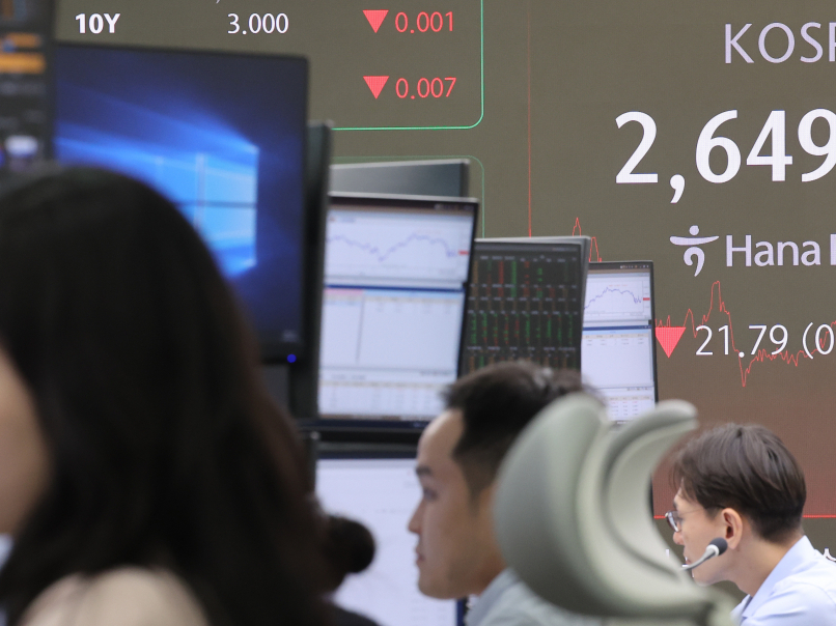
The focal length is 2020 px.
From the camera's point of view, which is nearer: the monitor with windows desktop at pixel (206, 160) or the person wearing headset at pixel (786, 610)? monitor with windows desktop
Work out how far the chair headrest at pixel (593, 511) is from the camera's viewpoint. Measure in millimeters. 1549
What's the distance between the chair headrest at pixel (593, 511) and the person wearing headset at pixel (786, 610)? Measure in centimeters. 174.4
